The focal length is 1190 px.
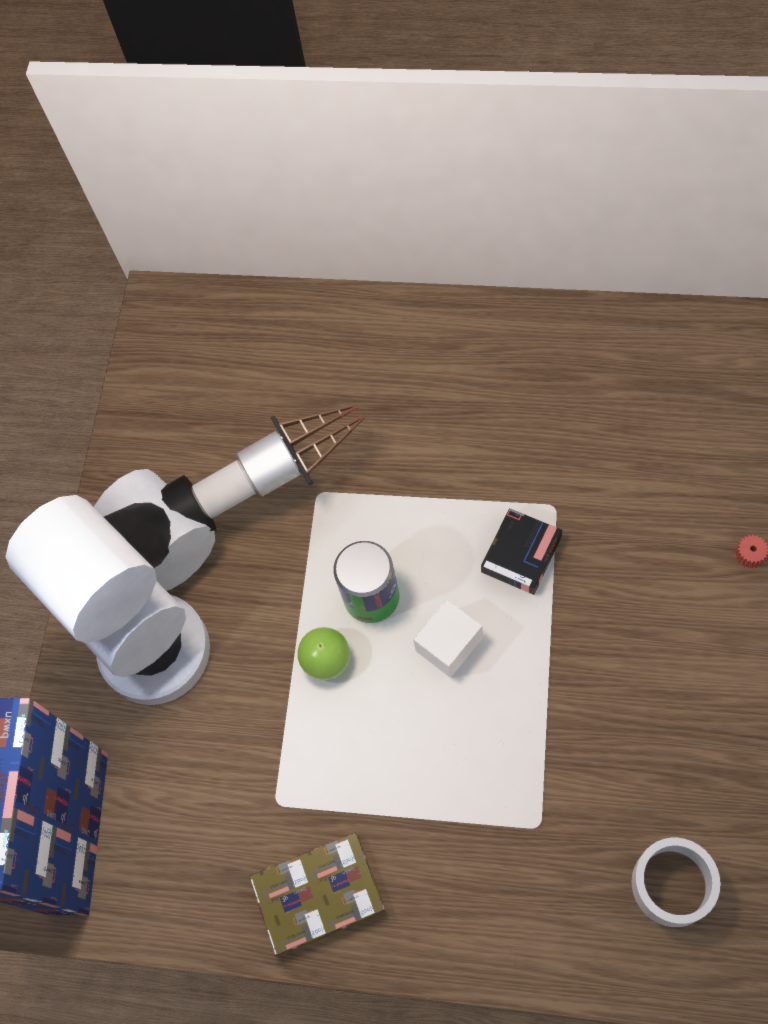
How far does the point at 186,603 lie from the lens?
155.5 centimetres

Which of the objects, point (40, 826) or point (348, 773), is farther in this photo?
point (348, 773)

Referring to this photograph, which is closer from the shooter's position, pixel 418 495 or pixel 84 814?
pixel 84 814

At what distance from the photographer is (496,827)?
1.437 m

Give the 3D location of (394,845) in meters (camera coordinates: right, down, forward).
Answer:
(0.013, 0.403, 1.439)

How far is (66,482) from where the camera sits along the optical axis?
272.8cm

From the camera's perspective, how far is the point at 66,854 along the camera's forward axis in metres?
1.365

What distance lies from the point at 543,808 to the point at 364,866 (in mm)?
226

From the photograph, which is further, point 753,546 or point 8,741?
point 753,546

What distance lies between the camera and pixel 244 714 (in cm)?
152.1

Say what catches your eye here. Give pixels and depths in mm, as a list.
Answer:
- can (367, 581): 1459 mm
- box (47, 810): 1309 mm

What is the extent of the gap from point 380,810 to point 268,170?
0.832 meters

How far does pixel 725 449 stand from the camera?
1.609 m

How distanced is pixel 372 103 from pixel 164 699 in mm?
780

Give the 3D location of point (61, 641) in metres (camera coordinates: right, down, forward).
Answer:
(-0.428, 0.172, 1.584)

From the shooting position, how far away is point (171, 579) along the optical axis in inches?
60.20

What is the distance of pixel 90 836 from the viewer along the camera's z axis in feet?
4.745

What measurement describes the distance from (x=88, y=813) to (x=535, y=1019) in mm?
1135
